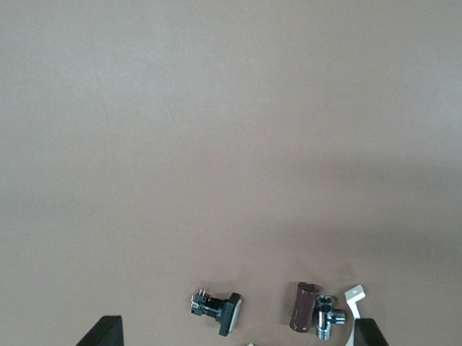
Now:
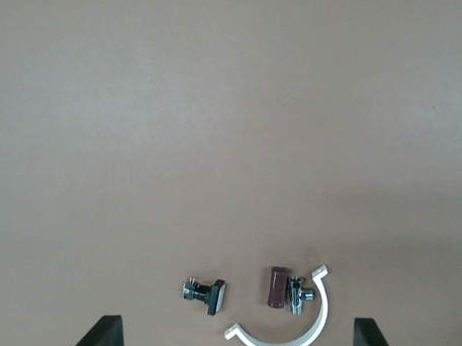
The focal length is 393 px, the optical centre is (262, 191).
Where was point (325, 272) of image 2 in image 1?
[361, 295]
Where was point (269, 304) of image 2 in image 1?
[292, 326]
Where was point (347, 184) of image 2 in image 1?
[396, 191]
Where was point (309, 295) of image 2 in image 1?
[340, 319]
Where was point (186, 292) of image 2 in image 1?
[195, 307]
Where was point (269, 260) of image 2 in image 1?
[295, 274]
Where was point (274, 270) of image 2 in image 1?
[301, 287]
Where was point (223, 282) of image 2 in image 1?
[240, 297]
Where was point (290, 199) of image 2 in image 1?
[327, 205]
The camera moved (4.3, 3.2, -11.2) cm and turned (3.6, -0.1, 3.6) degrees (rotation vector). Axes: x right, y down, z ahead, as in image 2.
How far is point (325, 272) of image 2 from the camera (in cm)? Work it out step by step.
In image 1: (361, 295)
Lens distortion: small
Corrected for the turn = (361, 295) rotated by (-3.6, 0.1, -3.6) degrees = (371, 315)
Disparity in x = 371 - 325 = 46 px
Pixels from centre = 371 - 262 = 109 px
Depth = (focal length * move right - pixels from centre * move ahead) / disparity = (393 * 4.3 - 109 * (-11.2)) / 46 = (1689.9 - (-1220.8)) / 46 = 2910.7 / 46 = 63.3 cm
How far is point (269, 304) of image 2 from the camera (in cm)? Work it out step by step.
In image 1: (292, 326)
Lens distortion: small
Corrected for the turn = (292, 326) rotated by (-3.6, 0.1, -3.6) degrees = (303, 352)
Disparity in y = 352 - 304 = 48 px
Pixels from centre = 352 - 191 = 161 px
Depth = (focal length * move down - pixels from centre * move ahead) / disparity = (393 * 3.2 - 161 * (-11.2)) / 48 = (1257.6 - (-1803.2)) / 48 = 3060.8 / 48 = 63.8 cm
